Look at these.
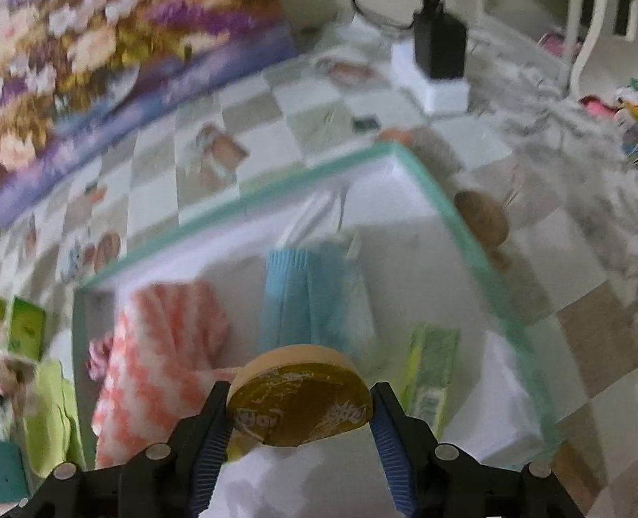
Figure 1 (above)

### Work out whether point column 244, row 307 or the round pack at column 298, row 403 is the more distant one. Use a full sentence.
Of the two, point column 244, row 307 and the round pack at column 298, row 403, the farther is point column 244, row 307.

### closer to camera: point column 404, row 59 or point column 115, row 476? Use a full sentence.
Weighing point column 404, row 59 against point column 115, row 476 for camera distance, the nearer is point column 115, row 476.

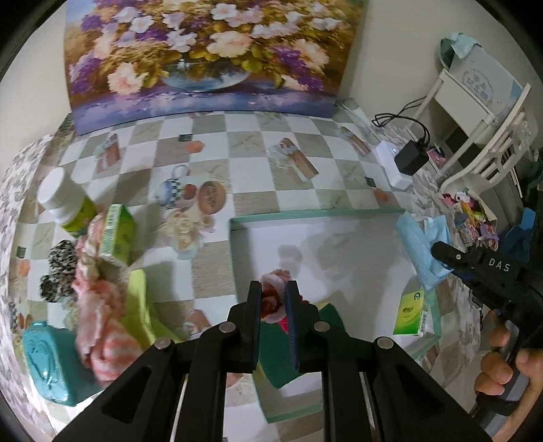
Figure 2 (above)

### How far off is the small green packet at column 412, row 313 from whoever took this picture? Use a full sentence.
The z-distance from the camera to the small green packet at column 412, row 313 is 22 centimeters.

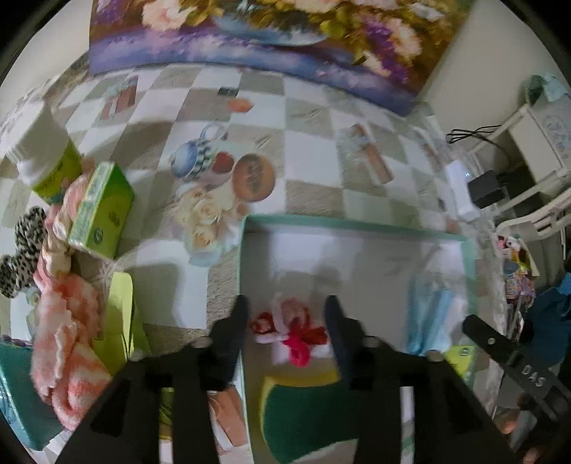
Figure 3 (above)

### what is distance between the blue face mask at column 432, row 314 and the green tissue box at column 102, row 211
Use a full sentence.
Between the blue face mask at column 432, row 314 and the green tissue box at column 102, row 211, the distance is 29 centimeters.

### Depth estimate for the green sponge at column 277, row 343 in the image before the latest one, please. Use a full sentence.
Looking through the camera, the green sponge at column 277, row 343 in the image before the latest one is about 18 centimeters away.

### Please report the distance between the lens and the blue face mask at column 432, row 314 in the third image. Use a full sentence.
The blue face mask at column 432, row 314 in the third image lies at roughly 17 centimeters from the camera.

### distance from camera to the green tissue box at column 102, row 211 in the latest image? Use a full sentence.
The green tissue box at column 102, row 211 in the latest image lies at roughly 11 centimeters from the camera.

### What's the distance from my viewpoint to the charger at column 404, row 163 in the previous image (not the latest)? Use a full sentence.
The distance between the lens and the charger at column 404, row 163 in the previous image (not the latest) is 34 centimeters.

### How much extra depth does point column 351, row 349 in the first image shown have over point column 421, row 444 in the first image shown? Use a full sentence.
The front-to-back separation from point column 421, row 444 in the first image shown back to point column 351, row 349 in the first image shown is 10 centimeters.

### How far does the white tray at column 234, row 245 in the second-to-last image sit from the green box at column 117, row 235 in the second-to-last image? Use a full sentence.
The segment joining the green box at column 117, row 235 in the second-to-last image and the white tray at column 234, row 245 in the second-to-last image has a length of 14 centimeters.

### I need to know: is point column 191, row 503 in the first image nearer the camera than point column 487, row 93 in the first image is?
Yep.

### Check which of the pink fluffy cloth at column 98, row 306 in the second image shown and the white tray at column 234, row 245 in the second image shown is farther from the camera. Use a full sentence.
Of the two, the pink fluffy cloth at column 98, row 306 in the second image shown and the white tray at column 234, row 245 in the second image shown, the farther is the white tray.

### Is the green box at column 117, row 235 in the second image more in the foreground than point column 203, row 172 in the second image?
Yep.

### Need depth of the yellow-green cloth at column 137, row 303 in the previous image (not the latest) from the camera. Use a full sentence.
Judging by eye, the yellow-green cloth at column 137, row 303 in the previous image (not the latest) is 19 centimeters from the camera.

